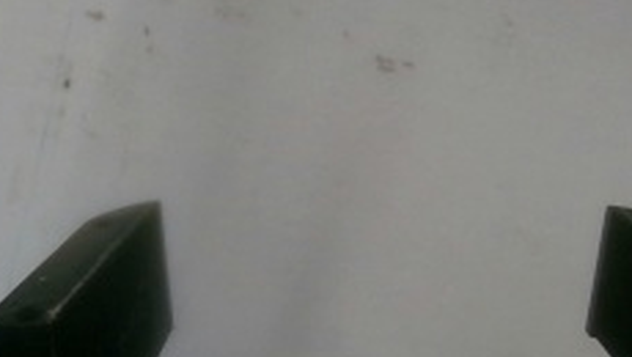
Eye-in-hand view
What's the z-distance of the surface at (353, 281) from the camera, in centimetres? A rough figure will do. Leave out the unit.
25
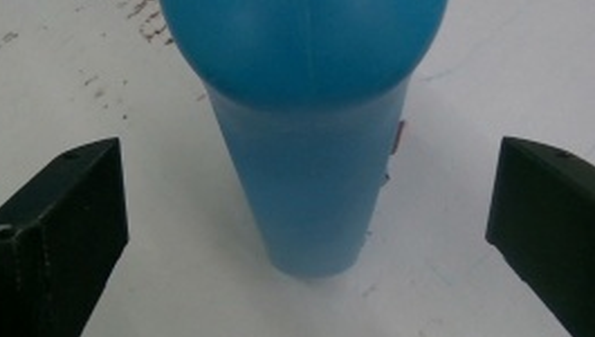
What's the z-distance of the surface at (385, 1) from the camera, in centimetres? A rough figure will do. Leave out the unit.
7
